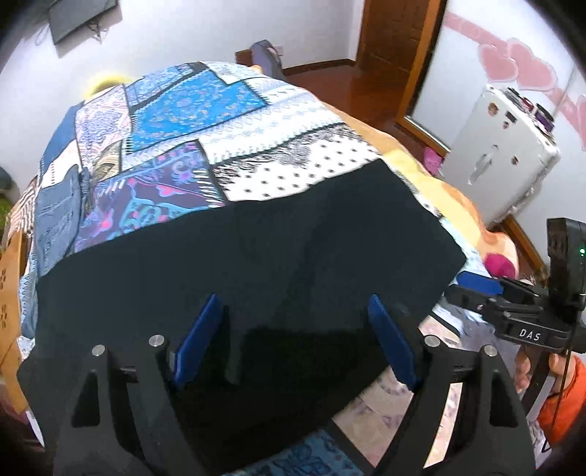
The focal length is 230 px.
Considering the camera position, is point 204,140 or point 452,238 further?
point 204,140

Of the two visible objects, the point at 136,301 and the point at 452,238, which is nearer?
the point at 136,301

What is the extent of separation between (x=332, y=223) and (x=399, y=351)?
0.471ft

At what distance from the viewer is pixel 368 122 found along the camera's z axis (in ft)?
4.13

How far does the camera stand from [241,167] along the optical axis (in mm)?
270

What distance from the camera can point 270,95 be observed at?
14.31 inches

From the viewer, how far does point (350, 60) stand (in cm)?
168.7

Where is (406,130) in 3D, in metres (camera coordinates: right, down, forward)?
(0.725, -0.683, 1.201)

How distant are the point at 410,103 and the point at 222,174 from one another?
1311mm

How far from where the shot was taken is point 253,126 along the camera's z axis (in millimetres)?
316

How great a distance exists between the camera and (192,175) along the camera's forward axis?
0.817 feet

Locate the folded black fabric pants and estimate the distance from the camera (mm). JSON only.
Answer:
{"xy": [234, 278], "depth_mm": 147}

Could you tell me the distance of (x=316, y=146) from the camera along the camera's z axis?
0.30 m

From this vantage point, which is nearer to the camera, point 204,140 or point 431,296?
point 431,296

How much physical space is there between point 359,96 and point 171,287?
1.80 metres

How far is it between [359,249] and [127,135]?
50.6 cm

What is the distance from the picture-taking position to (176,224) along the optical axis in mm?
171

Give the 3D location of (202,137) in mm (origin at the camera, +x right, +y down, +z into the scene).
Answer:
(-136, -146, 289)
